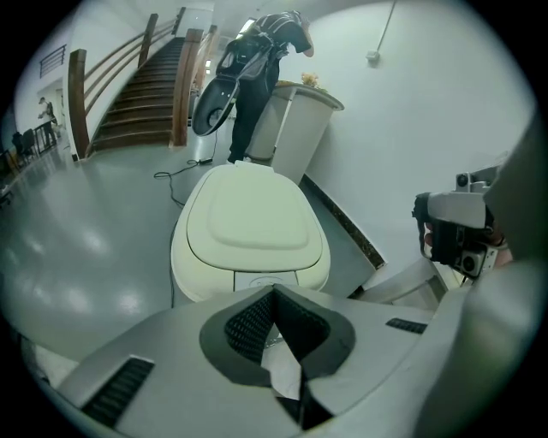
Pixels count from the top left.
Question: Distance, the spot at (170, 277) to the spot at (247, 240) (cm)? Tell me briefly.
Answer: Around 50.2 cm, point to point.

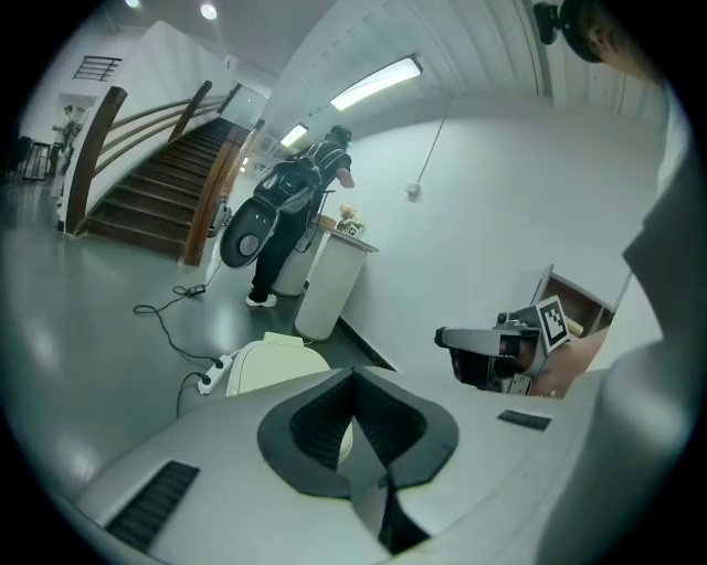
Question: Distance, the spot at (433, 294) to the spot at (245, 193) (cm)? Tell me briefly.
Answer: Around 610.8 cm, point to point.

